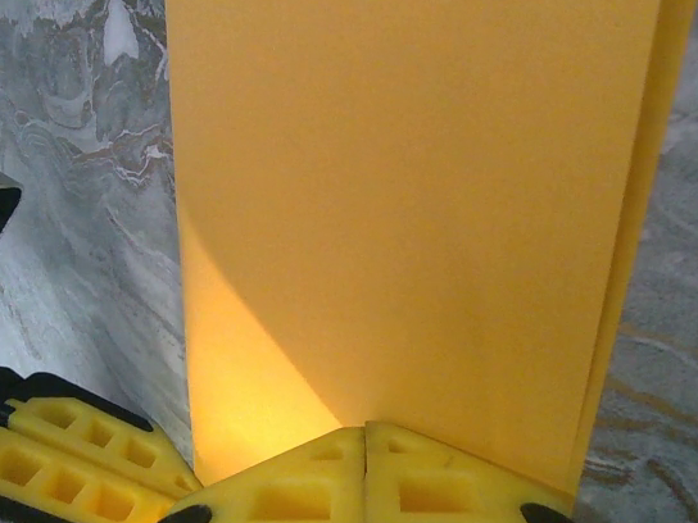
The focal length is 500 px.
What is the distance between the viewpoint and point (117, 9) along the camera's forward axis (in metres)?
0.141

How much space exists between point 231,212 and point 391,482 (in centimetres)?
7.0

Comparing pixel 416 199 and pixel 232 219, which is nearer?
pixel 416 199

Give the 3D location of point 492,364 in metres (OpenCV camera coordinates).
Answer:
(0.022, 0.016, 0.075)

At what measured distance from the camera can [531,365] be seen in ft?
0.234

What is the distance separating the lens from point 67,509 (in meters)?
0.115

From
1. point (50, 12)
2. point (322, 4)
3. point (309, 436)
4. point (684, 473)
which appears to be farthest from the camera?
point (50, 12)

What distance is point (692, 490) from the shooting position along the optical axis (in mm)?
60

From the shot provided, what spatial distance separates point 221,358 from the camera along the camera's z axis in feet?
0.417

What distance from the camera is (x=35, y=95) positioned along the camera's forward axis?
0.193 meters

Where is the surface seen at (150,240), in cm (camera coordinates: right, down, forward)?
(-5.7, -0.6, 14.5)

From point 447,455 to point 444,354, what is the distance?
1.5 cm

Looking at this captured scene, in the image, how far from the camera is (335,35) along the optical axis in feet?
0.282

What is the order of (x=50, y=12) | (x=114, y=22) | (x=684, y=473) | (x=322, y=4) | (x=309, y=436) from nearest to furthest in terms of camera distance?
(x=684, y=473) → (x=322, y=4) → (x=309, y=436) → (x=114, y=22) → (x=50, y=12)

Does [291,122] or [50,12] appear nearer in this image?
[291,122]

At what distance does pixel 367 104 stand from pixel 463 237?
0.028m

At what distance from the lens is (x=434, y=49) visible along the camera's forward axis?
0.243ft

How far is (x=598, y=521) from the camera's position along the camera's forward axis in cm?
6.8

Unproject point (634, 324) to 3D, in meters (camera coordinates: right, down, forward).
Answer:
(0.036, 0.008, 0.062)

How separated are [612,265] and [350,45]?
0.178ft

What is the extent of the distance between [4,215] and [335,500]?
0.122m

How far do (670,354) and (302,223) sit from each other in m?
0.065

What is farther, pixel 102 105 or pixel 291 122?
pixel 102 105
